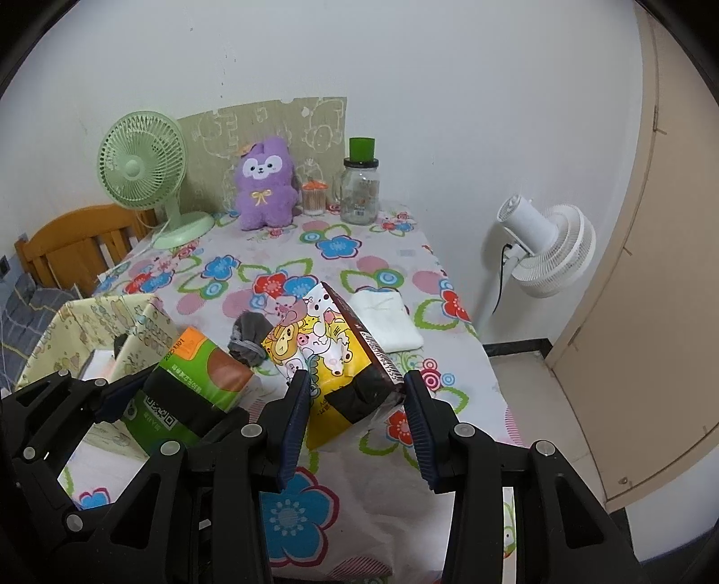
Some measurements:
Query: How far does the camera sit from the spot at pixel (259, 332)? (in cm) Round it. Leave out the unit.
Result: 29
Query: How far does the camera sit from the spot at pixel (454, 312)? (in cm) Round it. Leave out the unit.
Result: 37
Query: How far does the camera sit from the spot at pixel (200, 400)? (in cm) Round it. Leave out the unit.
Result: 11
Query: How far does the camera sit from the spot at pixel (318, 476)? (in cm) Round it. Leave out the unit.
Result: 21
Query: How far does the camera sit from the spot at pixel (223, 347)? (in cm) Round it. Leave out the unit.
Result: 31
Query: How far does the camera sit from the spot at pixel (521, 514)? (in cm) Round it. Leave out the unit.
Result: 5
